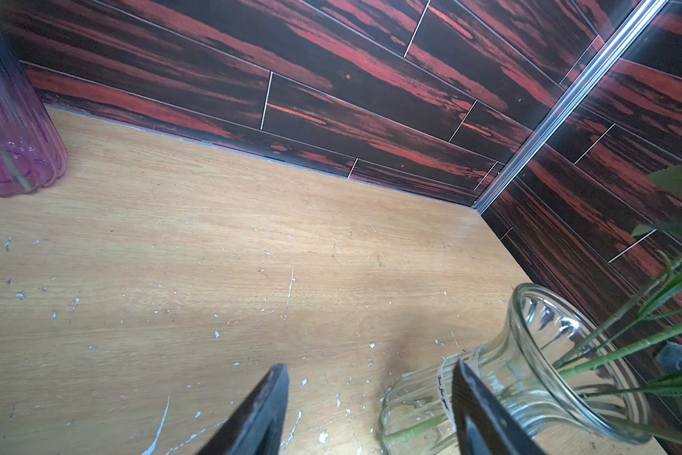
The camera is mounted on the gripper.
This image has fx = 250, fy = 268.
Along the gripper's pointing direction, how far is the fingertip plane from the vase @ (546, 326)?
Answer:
About 0.08 m.
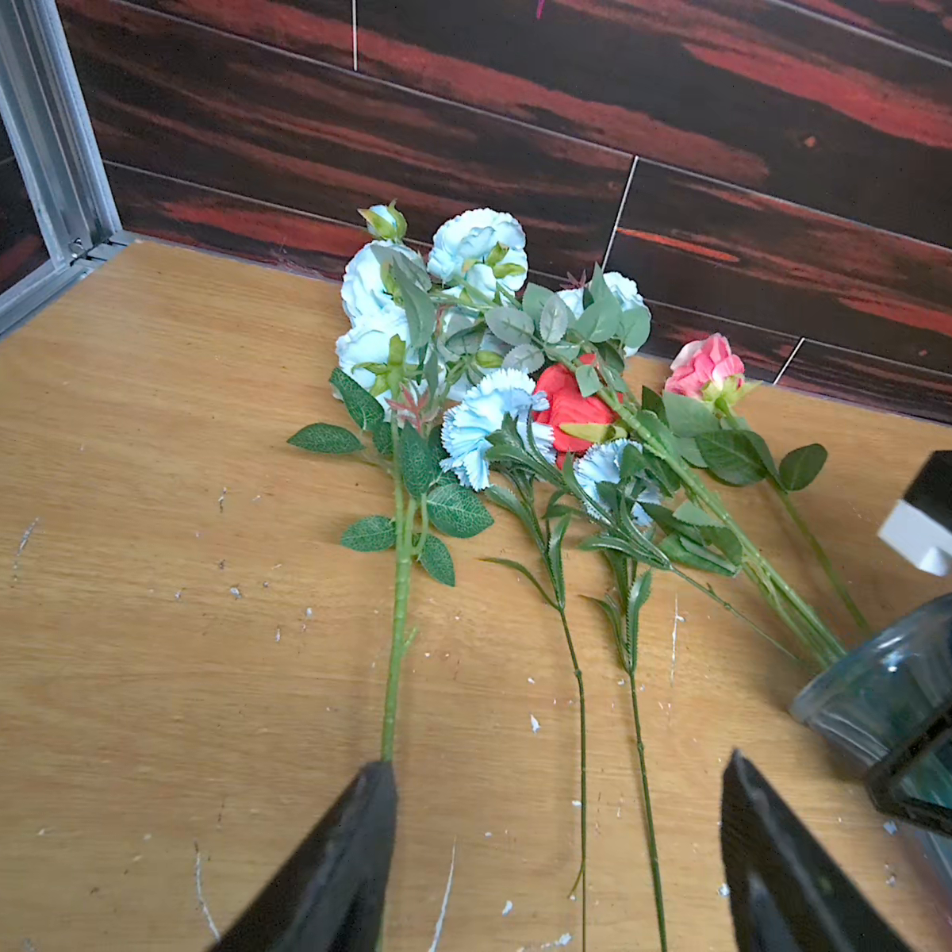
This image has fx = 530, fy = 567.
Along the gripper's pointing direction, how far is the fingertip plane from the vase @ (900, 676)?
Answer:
About 0.12 m.
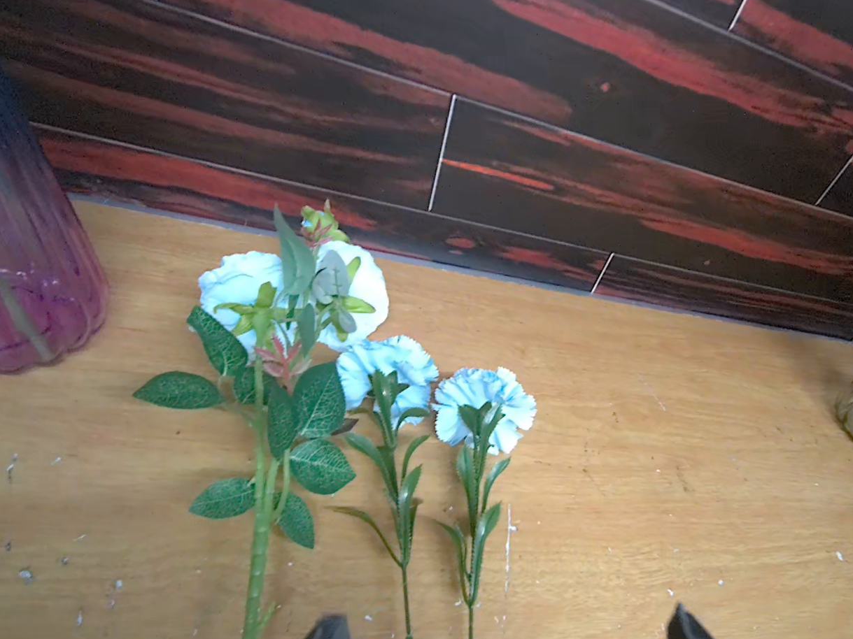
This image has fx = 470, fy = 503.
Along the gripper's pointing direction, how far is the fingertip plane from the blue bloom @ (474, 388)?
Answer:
About 0.22 m.
